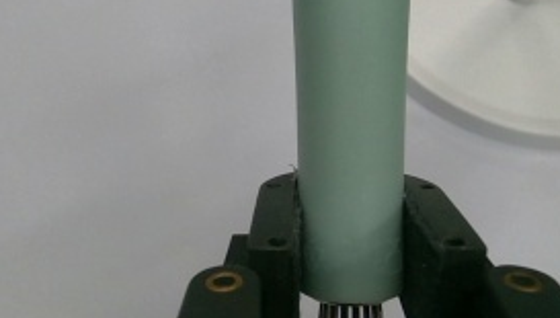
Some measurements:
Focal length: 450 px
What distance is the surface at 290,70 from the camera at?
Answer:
Roughly 247mm
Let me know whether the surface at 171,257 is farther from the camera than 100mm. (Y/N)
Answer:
Y
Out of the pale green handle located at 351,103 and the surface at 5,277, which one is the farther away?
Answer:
The surface at 5,277
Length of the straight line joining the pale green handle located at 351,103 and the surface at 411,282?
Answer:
Roughly 36mm
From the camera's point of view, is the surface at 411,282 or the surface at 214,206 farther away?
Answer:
The surface at 214,206
